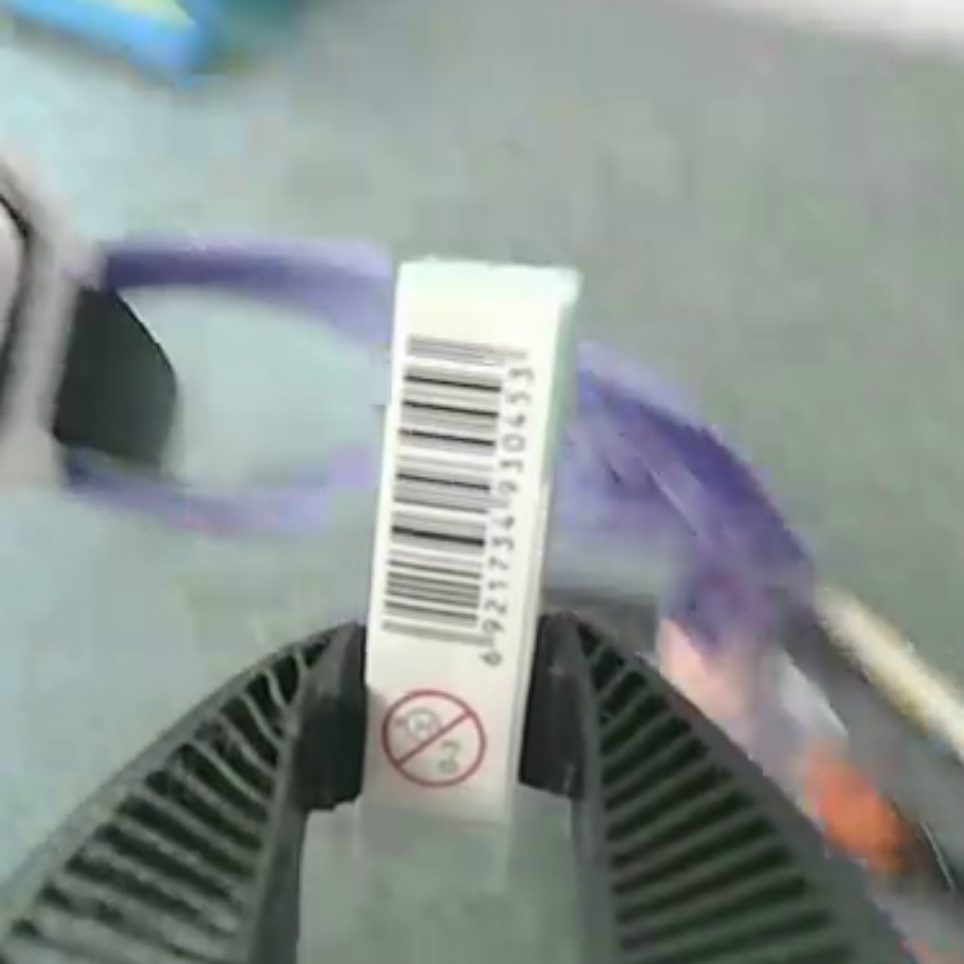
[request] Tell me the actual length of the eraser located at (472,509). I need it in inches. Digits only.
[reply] 2.3
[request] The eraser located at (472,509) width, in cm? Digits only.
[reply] 1.7
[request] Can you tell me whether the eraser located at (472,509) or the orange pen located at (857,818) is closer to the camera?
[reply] eraser
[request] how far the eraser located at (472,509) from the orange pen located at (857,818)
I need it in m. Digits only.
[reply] 0.221
